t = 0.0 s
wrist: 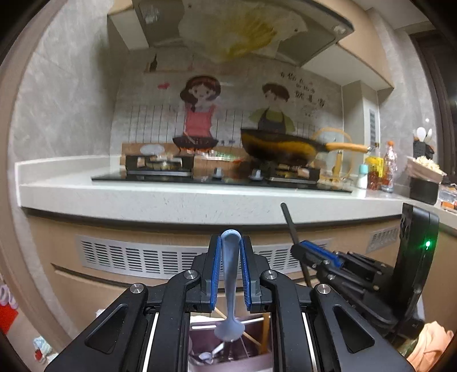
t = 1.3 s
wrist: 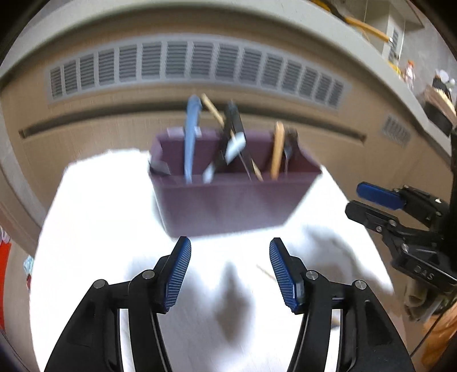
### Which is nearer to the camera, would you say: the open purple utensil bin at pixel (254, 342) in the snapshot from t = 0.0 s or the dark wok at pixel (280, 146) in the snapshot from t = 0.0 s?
open purple utensil bin

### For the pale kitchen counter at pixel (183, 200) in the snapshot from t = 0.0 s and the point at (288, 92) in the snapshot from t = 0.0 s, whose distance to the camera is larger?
point at (288, 92) in the snapshot from t = 0.0 s

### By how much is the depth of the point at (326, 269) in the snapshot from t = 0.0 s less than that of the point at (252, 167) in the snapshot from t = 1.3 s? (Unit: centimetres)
8.0

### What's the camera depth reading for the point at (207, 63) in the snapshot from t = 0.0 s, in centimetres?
73.0

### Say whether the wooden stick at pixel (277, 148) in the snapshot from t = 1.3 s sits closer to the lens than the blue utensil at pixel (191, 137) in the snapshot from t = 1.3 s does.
No.

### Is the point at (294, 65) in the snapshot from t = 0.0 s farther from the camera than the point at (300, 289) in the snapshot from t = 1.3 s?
Yes.

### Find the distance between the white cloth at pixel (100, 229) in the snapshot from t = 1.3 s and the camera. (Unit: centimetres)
19.0

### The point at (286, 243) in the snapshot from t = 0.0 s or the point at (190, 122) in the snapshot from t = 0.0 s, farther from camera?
point at (190, 122) in the snapshot from t = 0.0 s

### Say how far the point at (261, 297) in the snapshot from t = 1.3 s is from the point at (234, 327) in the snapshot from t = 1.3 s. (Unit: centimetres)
4.8

